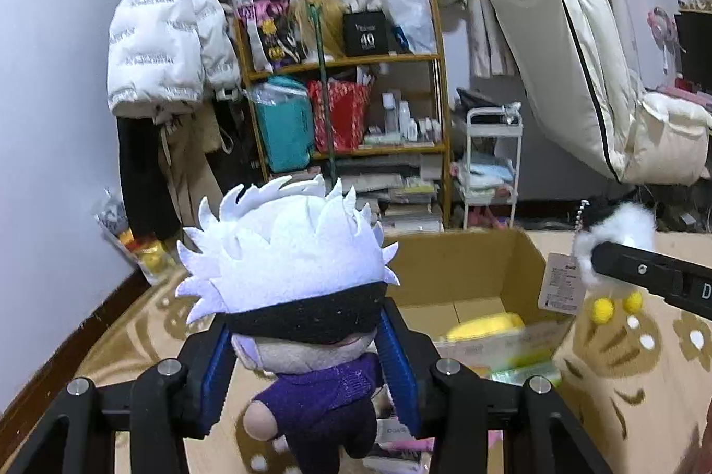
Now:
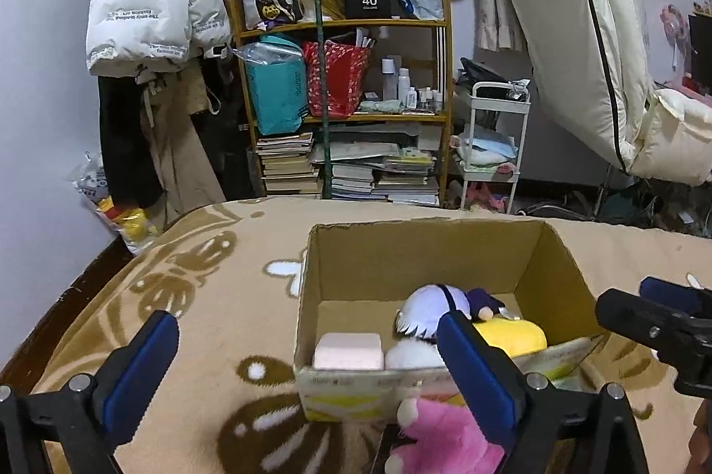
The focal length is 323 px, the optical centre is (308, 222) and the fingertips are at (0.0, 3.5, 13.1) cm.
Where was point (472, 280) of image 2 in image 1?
[460, 288]
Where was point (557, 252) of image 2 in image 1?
[529, 255]
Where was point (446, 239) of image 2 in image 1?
[429, 251]
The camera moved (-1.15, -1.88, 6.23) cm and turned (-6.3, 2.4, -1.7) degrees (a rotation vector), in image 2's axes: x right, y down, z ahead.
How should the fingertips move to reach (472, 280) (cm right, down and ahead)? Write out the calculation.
Match in image 1: (460, 288)
Lens distortion: too large to triangulate
Estimated depth ≈ 31.7 cm
Right of the camera ≈ 18.0 cm
Down from the camera ≈ 6.3 cm
From the fingertips = (right, down, depth) - fingertips = (18.0, 6.3, 31.7) - (0.0, 3.5, 13.1) = (18.0, 2.8, 18.6) cm
Would closing now pinch that exact spot? no
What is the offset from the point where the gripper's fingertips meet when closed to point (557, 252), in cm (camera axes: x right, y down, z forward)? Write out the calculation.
Match in image 1: (529, 255)
Lens distortion: too large to triangulate
Estimated depth ≈ 24.2 cm
Right of the camera ≈ 24.1 cm
Down from the camera ≈ 2.9 cm
From the fingertips = (right, down, depth) - fingertips = (24.1, 2.9, 24.2) - (0.0, 3.5, 13.1) = (24.1, -0.6, 11.1) cm
Would closing now pinch that exact spot? no
